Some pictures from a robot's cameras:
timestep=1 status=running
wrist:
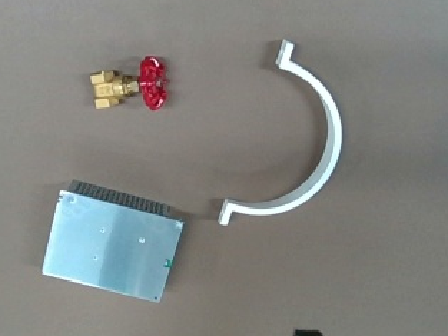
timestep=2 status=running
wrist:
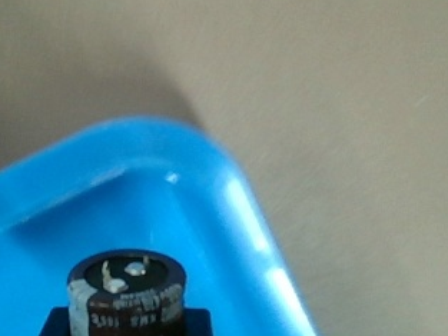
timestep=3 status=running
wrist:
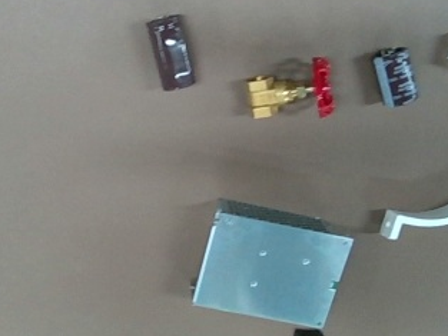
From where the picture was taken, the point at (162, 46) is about 468 mm away.
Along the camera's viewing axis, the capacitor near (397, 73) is 494 mm out.
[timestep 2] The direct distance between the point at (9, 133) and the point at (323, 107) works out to 108 mm.
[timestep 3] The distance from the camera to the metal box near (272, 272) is 529 mm.
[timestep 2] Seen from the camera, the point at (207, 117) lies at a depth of 191 mm.
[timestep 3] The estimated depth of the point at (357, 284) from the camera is 587 mm.
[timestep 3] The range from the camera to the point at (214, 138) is 522 mm.
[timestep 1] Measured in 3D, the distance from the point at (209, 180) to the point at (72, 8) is 228 mm.
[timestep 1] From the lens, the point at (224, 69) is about 563 mm away.
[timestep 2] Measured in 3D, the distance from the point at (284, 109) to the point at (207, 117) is 27 mm.
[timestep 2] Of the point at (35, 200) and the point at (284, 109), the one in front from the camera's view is the point at (35, 200).
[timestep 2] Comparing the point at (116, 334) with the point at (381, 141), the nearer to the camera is the point at (116, 334).
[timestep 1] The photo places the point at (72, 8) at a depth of 531 mm.
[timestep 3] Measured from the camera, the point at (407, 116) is 537 mm away.
